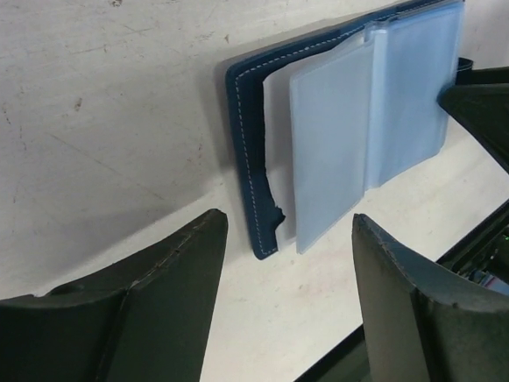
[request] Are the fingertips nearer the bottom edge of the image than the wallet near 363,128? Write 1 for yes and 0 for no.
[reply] 1.
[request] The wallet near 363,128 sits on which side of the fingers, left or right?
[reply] Right.
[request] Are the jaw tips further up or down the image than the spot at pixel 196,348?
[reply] Up.
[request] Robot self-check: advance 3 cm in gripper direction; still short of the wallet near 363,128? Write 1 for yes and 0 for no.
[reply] 1
